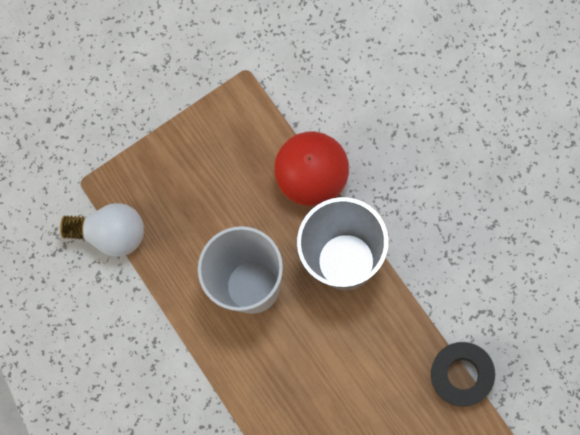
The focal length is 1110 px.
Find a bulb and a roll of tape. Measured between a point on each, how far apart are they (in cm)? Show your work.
Bulb: at (106, 229), depth ≈ 116.4 cm
Roll of tape: at (468, 355), depth ≈ 113.9 cm
Gap across the image ≈ 39.7 cm
Depth gap = 116.4 - 113.9 = 2.5 cm
Total distance = √(gap across the image² + depth gap²) = √(39.7² + 2.5²) = 39.8 cm
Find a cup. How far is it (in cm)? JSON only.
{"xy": [241, 270], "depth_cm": 119.5}
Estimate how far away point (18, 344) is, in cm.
120.4
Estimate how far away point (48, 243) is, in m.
1.23
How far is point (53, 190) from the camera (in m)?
1.24
